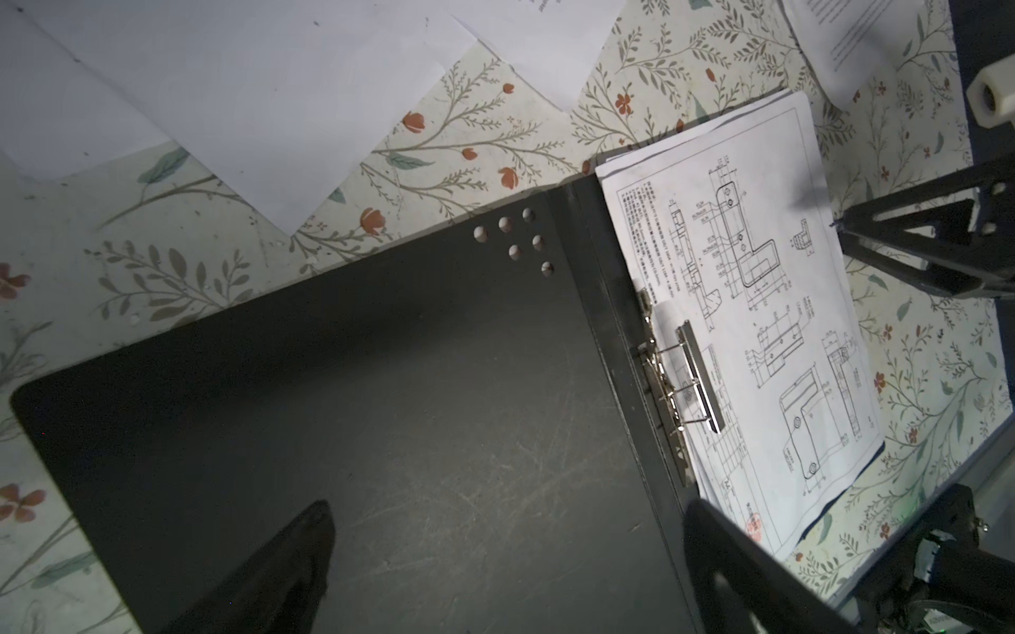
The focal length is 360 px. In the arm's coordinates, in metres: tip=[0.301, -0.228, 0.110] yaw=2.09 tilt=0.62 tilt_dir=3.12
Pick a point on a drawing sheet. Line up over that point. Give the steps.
Drawing sheet: pixel (720, 210)
Where the gripper would land: (440, 434)
Offset right in the image ≈ 0.197 m
Offset up in the image ≈ 0.131 m
Image right, in the arm's axes = (cos(yaw), sin(yaw)) = (cos(2.09), sin(2.09)) = (-0.496, 0.868)
Image up, in the arm's axes = (-sin(yaw), cos(yaw)) = (-0.868, -0.496)
Move = offset right × image right + offset up × image up = 0.197 × (-0.496, 0.868) + 0.131 × (-0.868, -0.496) = (-0.211, 0.106) m
Goal = tip + move = (0.301, -0.228) + (-0.211, 0.106) = (0.090, -0.122) m
Distance to move = √((-0.211)² + 0.106²) = 0.236 m
Lined up before the move (within 0.02 m)? 0.236 ≥ 0.02, so no
